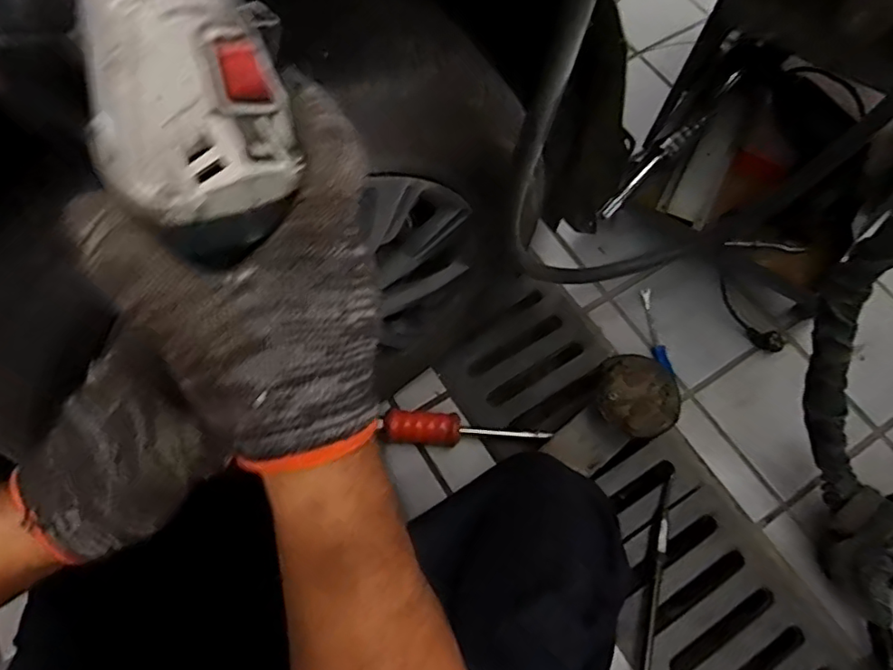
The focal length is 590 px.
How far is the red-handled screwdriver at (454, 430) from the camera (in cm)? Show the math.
Edge pixels: (378, 424), (551, 437)
Physical span across the view ≈ 26.9 cm
Apparent span = √((551 − 378)² + (437 − 424)²) = 173 px
Depth = focal length × physical span / apparent span = 590 × 26.9 / 173 = 91.7 cm
